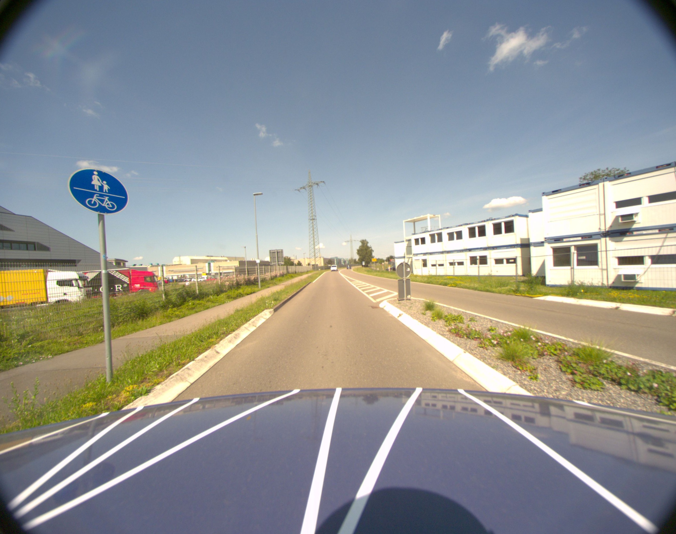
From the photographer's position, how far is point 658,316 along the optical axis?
19.5 ft

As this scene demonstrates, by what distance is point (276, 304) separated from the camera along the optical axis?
32.3 ft

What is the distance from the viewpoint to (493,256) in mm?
22943

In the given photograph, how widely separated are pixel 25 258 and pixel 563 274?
9312cm

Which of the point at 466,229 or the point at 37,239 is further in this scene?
the point at 37,239

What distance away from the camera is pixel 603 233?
39.7 feet

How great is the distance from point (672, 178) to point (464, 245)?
50.1 ft

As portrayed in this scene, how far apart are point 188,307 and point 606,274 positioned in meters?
20.4

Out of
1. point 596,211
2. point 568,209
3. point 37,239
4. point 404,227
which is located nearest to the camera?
point 596,211

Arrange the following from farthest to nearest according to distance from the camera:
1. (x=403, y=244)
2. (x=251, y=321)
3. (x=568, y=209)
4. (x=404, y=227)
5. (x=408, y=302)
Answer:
(x=403, y=244) → (x=404, y=227) → (x=568, y=209) → (x=408, y=302) → (x=251, y=321)

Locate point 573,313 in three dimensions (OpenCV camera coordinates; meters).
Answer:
(6.87, 1.29, 6.97)

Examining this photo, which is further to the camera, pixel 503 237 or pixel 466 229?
pixel 466 229

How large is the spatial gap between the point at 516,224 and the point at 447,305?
1754cm

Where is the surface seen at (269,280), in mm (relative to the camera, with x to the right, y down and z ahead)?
(-7726, 1218, 26073)

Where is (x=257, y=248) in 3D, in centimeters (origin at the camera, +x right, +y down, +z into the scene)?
(-679, -175, 1976)

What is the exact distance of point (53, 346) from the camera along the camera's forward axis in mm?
5708

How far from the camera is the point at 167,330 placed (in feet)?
24.5

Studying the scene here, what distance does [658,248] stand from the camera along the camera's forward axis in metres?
10.6

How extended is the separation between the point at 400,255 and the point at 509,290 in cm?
3176

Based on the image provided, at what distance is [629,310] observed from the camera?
652 cm

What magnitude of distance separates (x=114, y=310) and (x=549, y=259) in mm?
20934

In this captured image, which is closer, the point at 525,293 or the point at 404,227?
the point at 525,293

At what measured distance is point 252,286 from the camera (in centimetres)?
1985
